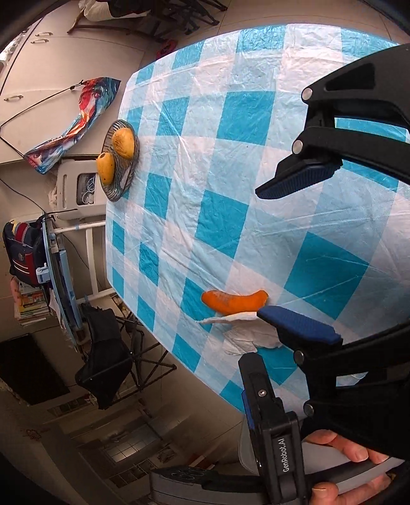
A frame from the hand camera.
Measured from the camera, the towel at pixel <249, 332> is 18.7 cm away.
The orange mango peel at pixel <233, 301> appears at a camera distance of 17.7 cm.
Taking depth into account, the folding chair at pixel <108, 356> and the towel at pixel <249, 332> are 91.9 cm apart.
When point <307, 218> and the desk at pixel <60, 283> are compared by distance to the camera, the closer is point <307, 218>.
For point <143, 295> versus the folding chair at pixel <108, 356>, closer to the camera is point <143, 295>.
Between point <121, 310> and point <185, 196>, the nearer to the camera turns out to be point <185, 196>.
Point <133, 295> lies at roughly 35.5 cm from the camera.
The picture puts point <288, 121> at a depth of 12.1 cm.
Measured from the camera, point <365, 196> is 9.9 cm away.
